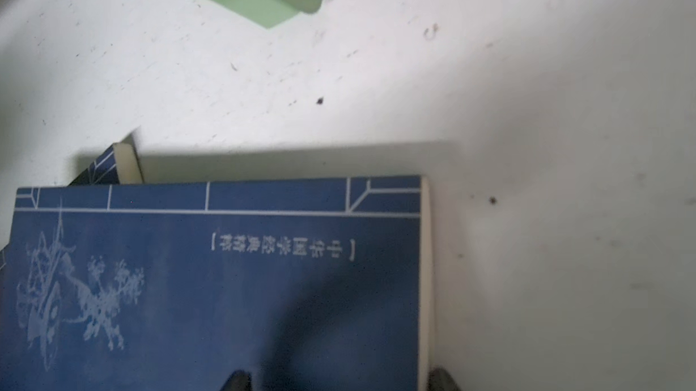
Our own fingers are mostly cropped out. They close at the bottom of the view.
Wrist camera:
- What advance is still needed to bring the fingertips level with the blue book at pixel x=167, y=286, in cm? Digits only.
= 3
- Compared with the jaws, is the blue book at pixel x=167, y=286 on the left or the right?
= left
